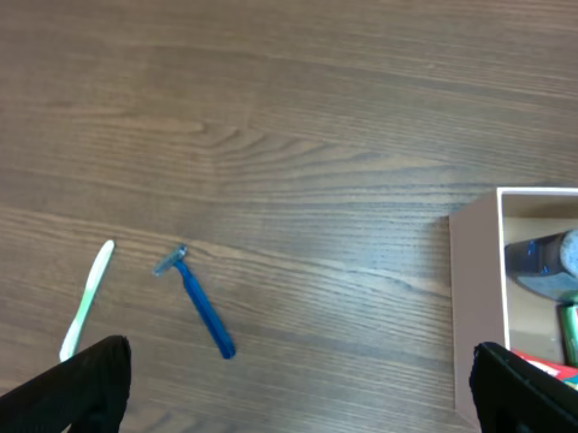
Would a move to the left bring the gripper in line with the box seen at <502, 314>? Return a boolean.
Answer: false
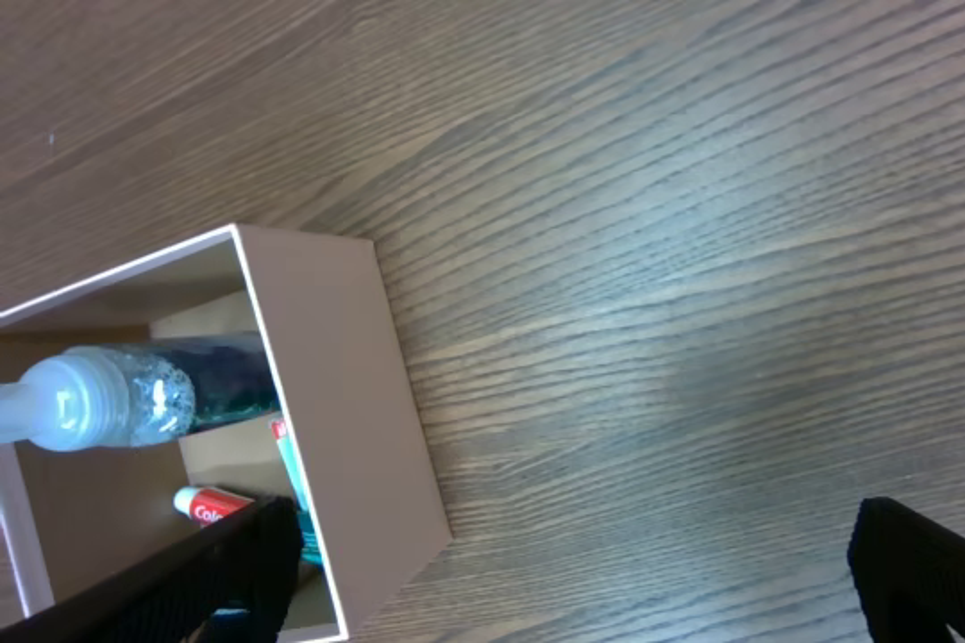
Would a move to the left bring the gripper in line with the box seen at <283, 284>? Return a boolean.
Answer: true
